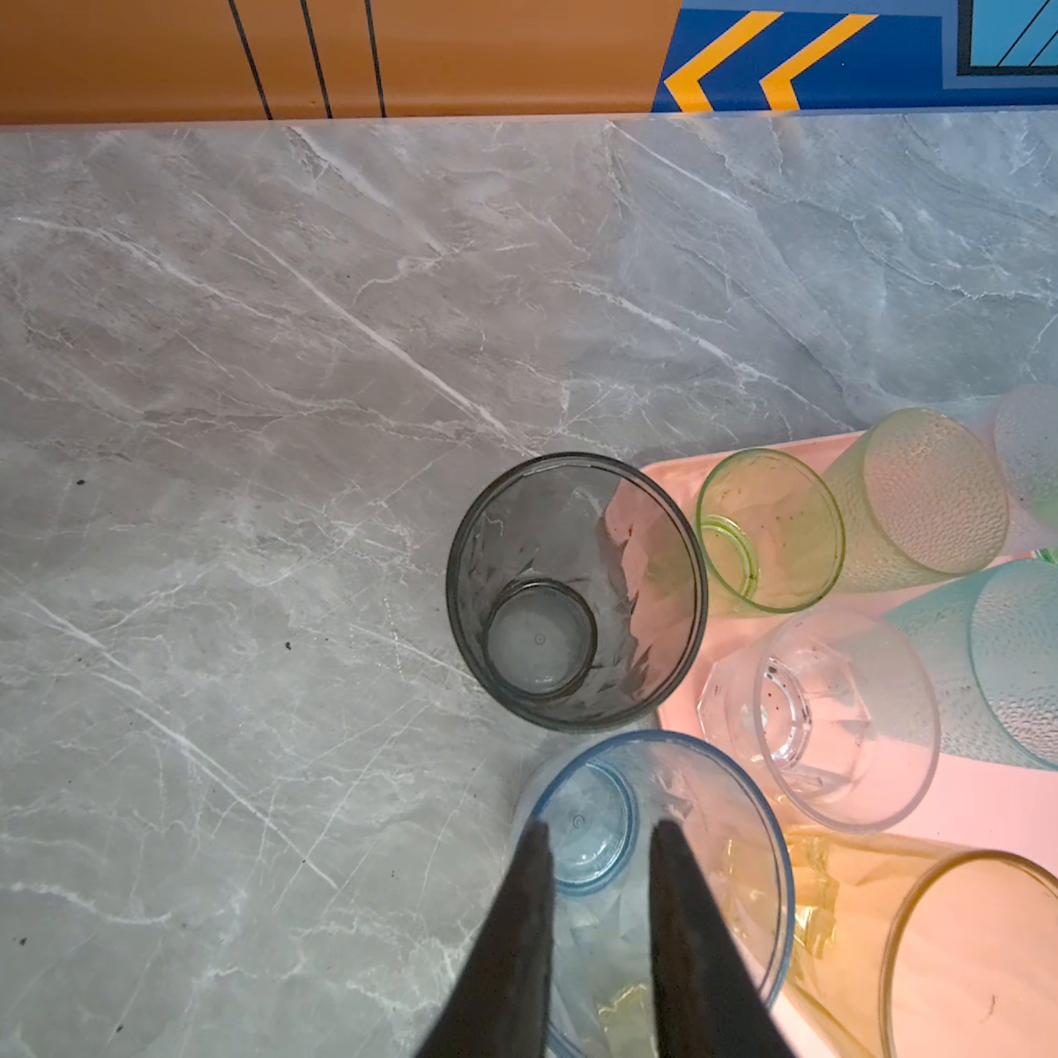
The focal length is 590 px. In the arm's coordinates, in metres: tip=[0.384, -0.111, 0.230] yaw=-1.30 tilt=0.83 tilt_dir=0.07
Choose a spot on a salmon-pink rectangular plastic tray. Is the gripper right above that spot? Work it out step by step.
Salmon-pink rectangular plastic tray: pixel (992, 806)
Spot straight below the gripper: (549, 809)
Offset right in the image ≈ 0.272 m
Offset up in the image ≈ -0.017 m
Image right, in the arm's axes = (cos(yaw), sin(yaw)) = (cos(-1.30), sin(-1.30)) = (0.267, -0.964)
Image up, in the arm's axes = (-sin(yaw), cos(yaw)) = (0.964, 0.267)
Move = offset right × image right + offset up × image up = 0.272 × (0.267, -0.964) + (-0.017) × (0.964, 0.267) = (0.056, -0.267) m
New position = tip + move = (0.384, -0.111) + (0.056, -0.267) = (0.440, -0.378) m
Length of the move = √(0.056² + (-0.267)²) = 0.273 m
Lined up (within 0.02 m)? 0.273 ≥ 0.02, so no
